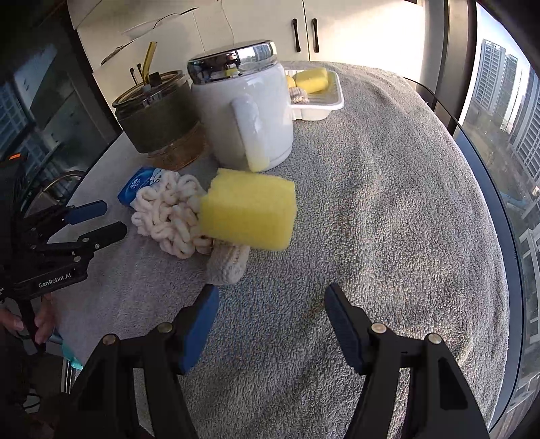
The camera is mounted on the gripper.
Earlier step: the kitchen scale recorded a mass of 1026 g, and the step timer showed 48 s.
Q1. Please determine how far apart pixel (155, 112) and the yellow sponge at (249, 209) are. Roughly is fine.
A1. My estimate is 148 mm.

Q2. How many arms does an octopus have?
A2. Eight arms

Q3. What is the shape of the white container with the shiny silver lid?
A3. The container is roughly cylindrical.

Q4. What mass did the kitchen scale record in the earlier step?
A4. 1026 g

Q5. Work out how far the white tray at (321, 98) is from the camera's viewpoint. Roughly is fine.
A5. About 267 mm from the camera.

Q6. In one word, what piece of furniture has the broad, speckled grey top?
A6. Table

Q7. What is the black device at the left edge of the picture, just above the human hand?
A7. It is a gripper with two jaws.

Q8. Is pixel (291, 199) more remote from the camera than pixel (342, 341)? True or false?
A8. True.

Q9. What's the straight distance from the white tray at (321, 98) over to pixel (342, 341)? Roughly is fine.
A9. Around 325 mm, point to point.

